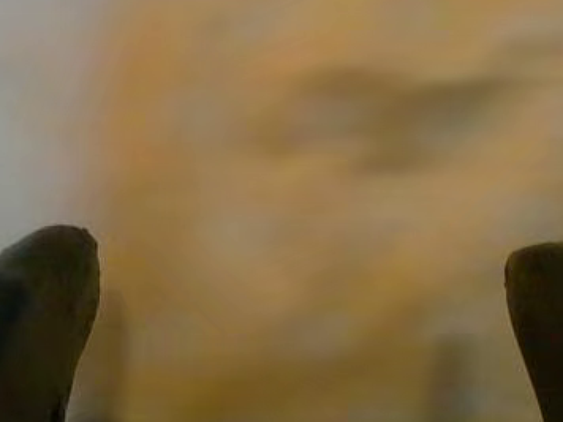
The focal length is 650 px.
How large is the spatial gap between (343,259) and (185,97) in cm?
5.0

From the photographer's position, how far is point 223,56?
0.464ft

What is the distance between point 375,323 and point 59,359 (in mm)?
77

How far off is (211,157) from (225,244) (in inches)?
0.75

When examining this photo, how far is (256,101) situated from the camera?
5.50 inches

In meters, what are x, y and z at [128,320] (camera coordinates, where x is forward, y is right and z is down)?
(0.134, -0.032, 0.023)

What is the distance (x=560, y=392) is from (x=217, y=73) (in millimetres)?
92

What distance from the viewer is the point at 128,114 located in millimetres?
140

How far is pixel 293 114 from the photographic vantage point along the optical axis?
0.140 m

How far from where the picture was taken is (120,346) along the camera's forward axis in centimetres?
13.5

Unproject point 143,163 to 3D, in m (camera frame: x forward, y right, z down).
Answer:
(0.137, -0.030, -0.010)

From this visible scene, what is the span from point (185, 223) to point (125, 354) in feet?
0.101

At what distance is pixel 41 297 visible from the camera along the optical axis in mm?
80

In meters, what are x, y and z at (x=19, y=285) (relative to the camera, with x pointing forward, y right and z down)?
(0.077, -0.032, 0.009)

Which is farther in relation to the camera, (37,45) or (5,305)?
(37,45)

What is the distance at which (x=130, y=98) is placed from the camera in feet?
0.462

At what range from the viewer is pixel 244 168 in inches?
5.47

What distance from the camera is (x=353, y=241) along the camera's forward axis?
0.463 ft

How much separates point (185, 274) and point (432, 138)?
0.062 meters
